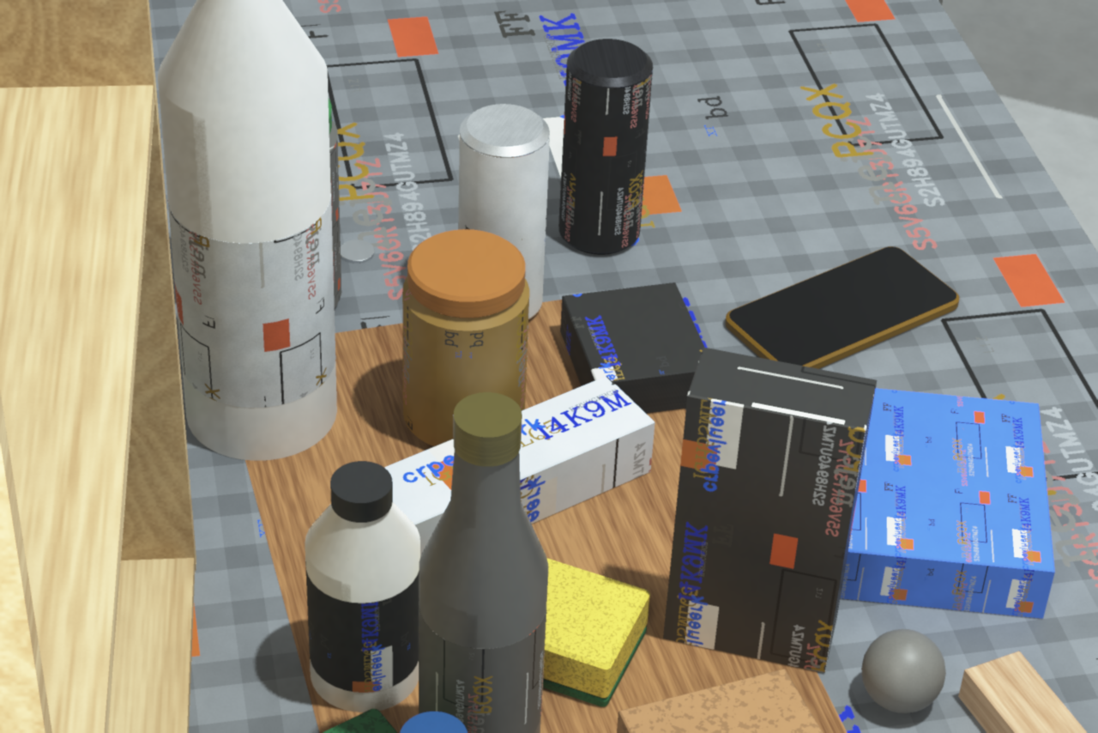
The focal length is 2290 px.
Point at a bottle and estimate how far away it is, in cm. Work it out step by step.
Location: (484, 583)
Edges: (419, 562), (547, 562)
Size in pixels = 547 − 419 = 128 px
Actual size ≈ 5.8 cm
Depth = focal length × actual size ÷ size in pixels = 2290 × 5.8 ÷ 128 = 103.8 cm
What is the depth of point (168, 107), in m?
1.181
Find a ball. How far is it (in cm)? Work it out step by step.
Location: (903, 670)
Edges: (861, 671), (945, 671)
Size in pixels = 945 − 861 = 84 px
Actual size ≈ 4.2 cm
Depth = focal length × actual size ÷ size in pixels = 2290 × 4.2 ÷ 84 = 114.5 cm
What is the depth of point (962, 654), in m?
1.217
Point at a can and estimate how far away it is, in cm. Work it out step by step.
Location: (507, 183)
Edges: (458, 209), (545, 212)
Size in pixels = √((545 − 458)² + (212 − 209)²) = 87 px
Actual size ≈ 5.2 cm
Depth = focal length × actual size ÷ size in pixels = 2290 × 5.2 ÷ 87 = 136.9 cm
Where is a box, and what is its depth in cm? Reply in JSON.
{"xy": [952, 506], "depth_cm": 125.1}
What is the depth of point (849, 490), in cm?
111.9
